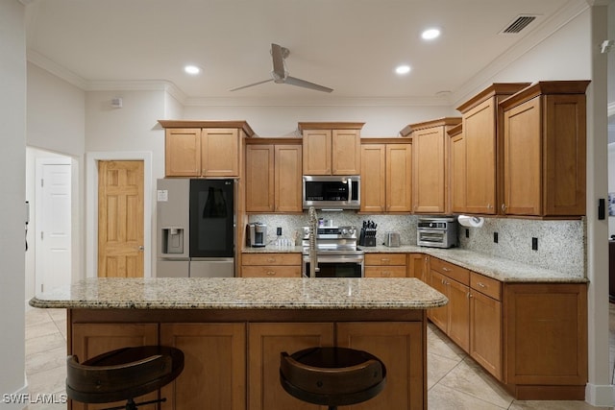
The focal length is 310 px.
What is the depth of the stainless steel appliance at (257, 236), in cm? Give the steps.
Opposite edges: (256, 222), (256, 247)
Actual size ≈ 34.3 cm
Apparent size = 247 − 222 = 25 px
Distance from the camera = focal length × actual size ÷ apparent size = 310 × 34.3 ÷ 25 = 425.3 cm
